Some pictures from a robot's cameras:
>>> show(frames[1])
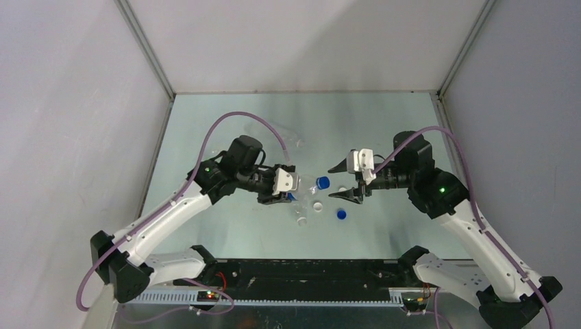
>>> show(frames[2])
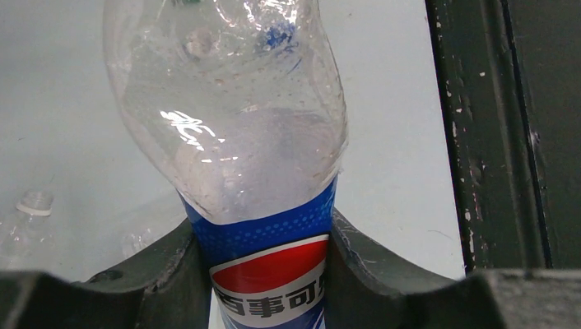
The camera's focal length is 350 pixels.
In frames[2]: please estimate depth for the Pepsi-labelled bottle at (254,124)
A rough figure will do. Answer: approx. 8 centimeters
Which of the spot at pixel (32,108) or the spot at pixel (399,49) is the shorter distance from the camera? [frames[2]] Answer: the spot at pixel (399,49)
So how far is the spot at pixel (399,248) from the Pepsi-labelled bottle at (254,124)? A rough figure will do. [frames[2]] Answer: approx. 28 centimeters
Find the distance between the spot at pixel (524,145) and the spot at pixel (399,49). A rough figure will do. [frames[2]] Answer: approx. 14 centimeters
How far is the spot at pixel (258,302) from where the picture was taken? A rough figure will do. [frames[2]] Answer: approx. 11 centimeters
